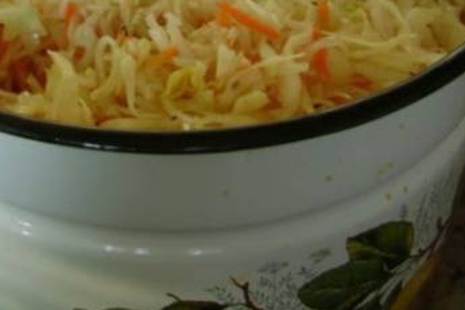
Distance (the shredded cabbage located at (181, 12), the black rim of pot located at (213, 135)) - 15.5 centimetres
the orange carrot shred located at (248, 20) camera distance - 57.8 centimetres
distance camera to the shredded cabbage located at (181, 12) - 60.1 centimetres
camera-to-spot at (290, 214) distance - 48.4 centimetres
